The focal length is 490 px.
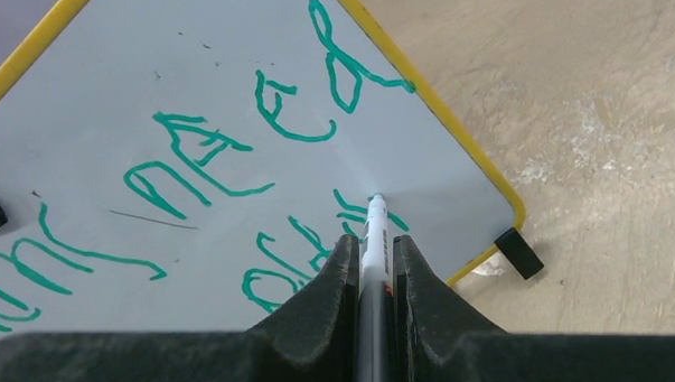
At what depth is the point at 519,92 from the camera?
0.987 ft

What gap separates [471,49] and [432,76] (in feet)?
0.108

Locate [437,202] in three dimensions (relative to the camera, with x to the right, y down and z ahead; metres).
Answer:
(0.048, 0.005, 0.232)

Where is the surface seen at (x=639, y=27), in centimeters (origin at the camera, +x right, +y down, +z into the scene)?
(17.9, -9.7, 27.1)

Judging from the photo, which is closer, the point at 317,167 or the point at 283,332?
the point at 283,332

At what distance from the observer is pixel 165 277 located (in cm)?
22.4

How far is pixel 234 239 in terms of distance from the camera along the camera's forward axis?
22.1 centimetres

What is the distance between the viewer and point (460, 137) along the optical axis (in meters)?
0.214

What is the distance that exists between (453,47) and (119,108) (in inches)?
9.50

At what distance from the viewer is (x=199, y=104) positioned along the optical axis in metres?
0.185

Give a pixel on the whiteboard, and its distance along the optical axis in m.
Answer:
(179,54), 0.174 m

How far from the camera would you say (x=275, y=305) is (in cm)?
24.8

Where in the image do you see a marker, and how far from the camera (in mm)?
[374,278], 120 mm

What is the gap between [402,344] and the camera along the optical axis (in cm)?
10.0

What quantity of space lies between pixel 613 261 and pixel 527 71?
13.3 cm

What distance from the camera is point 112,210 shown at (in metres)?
0.201

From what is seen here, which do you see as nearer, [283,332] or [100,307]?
[283,332]

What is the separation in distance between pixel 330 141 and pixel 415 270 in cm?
9.6

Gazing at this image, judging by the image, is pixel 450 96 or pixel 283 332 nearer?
pixel 283 332
